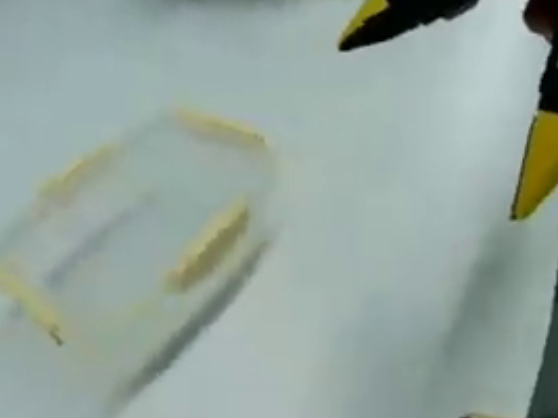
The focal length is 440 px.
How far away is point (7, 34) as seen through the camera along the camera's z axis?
637mm

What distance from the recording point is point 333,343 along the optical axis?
0.27m

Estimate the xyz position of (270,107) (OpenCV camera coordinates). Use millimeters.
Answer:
(-7, -107, 460)

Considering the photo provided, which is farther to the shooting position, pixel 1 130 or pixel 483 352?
pixel 1 130

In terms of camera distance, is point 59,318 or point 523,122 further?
point 523,122

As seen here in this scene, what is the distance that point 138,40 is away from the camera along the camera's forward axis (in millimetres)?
585

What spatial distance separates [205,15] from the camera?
0.66 m

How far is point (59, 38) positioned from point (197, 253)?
565 millimetres

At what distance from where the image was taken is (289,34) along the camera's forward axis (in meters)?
0.61

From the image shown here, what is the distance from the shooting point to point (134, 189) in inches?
14.16

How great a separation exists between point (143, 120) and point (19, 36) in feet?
1.33

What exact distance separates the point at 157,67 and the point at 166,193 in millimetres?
239

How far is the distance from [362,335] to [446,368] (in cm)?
6.2

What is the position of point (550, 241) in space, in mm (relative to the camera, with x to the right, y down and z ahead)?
(251, 26, 350)

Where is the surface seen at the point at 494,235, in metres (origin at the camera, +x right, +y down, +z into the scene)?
(0.187, 0.020, 0.351)

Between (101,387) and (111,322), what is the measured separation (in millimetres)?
47

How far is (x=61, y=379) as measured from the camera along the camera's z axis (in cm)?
23.5

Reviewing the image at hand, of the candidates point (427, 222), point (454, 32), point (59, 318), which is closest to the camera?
point (59, 318)

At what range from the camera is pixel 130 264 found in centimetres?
30.4

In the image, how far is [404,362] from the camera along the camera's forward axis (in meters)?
0.27

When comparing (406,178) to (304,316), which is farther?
(406,178)

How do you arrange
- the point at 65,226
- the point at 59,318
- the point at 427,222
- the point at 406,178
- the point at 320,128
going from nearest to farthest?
1. the point at 59,318
2. the point at 65,226
3. the point at 427,222
4. the point at 406,178
5. the point at 320,128

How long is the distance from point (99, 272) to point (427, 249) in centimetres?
24.8
